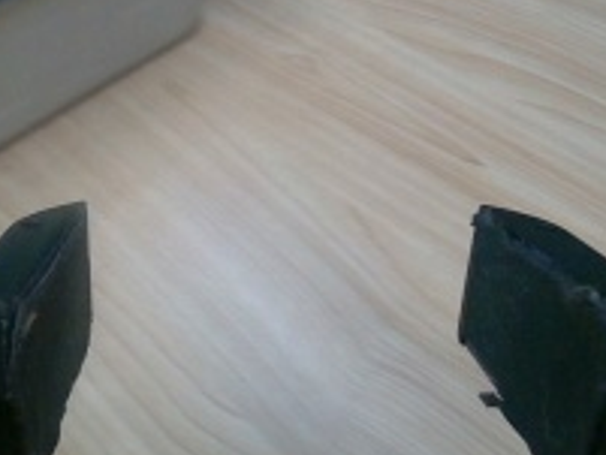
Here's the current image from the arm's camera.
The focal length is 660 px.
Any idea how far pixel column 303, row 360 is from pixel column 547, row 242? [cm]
I get 15.5 centimeters.
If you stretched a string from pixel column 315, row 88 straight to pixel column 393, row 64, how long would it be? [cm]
Roughly 4.3 centimeters.
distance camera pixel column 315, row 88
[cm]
32.3 centimeters or so.
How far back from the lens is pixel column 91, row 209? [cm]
Approximately 27.2 centimeters.
